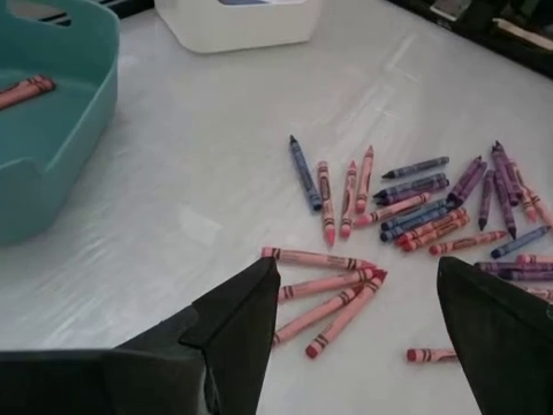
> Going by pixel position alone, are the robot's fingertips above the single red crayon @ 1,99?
No
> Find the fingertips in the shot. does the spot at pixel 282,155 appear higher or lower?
Higher
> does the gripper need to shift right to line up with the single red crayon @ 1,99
No
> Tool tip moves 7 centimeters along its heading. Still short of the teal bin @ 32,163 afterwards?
Yes
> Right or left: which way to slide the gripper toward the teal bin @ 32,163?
Left
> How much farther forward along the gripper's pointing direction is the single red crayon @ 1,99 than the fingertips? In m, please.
0.240 meters
